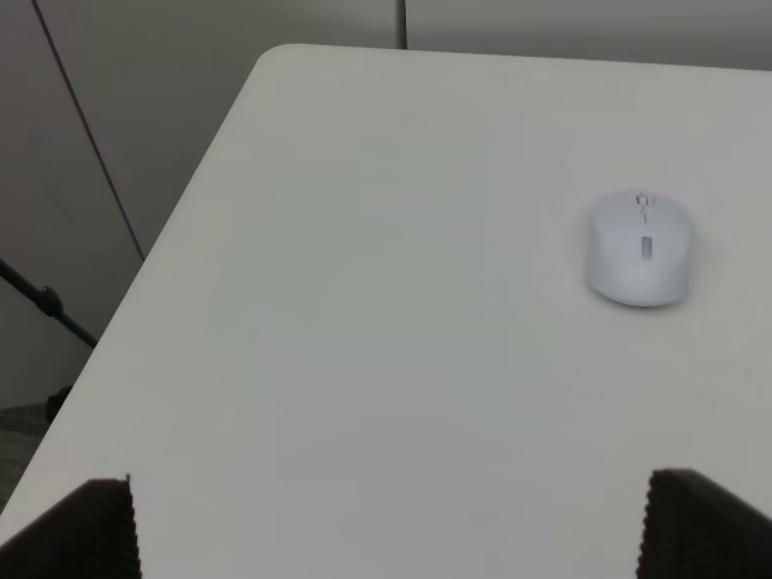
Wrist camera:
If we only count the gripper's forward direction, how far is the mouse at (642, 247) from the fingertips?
Roughly 31.7 centimeters.
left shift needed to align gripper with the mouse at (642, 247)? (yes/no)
No
